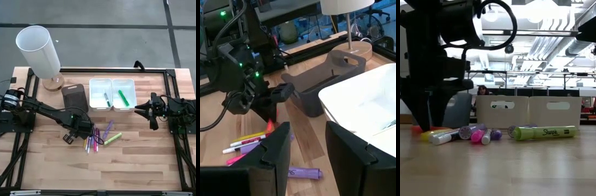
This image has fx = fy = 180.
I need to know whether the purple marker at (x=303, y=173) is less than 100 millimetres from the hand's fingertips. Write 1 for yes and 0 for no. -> 0
